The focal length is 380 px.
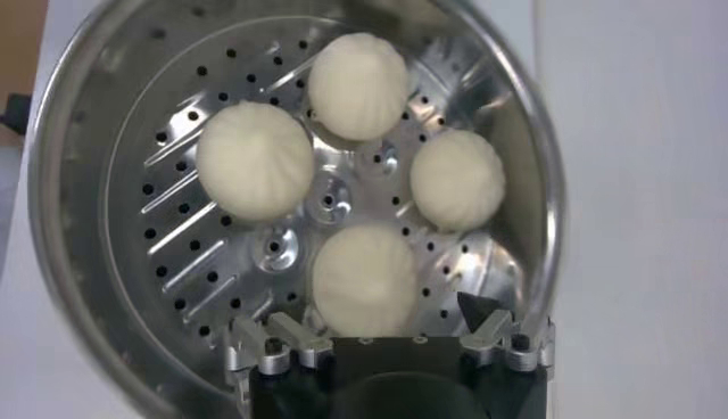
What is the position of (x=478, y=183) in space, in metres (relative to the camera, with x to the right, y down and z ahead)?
(0.080, -0.023, 0.268)

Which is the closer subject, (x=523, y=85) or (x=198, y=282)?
(x=198, y=282)

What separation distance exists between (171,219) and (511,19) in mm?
542

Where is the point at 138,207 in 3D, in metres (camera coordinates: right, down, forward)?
(-0.144, -0.005, 0.235)

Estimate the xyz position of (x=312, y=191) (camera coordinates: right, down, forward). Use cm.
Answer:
(-4.0, -1.8, 27.2)

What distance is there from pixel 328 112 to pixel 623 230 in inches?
14.19

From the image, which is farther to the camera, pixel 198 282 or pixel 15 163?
pixel 15 163

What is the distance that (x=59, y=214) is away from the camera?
6.59 inches

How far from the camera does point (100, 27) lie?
7.16 inches

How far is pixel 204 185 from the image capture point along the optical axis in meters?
0.23

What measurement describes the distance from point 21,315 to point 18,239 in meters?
0.07

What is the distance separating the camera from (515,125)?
278mm

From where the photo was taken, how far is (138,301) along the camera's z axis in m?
0.22

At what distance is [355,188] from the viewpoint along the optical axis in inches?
11.15

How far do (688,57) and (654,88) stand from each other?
0.05 meters

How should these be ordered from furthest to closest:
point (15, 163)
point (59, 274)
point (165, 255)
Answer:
point (15, 163)
point (165, 255)
point (59, 274)

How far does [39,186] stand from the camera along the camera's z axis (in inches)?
6.37

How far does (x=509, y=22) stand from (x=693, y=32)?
0.22 metres

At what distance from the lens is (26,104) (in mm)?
955

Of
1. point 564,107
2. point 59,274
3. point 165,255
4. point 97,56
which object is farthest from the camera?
point 564,107

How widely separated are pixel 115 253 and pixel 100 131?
0.236ft

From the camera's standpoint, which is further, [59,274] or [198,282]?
[198,282]

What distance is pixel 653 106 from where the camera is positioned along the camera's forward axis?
0.41 meters
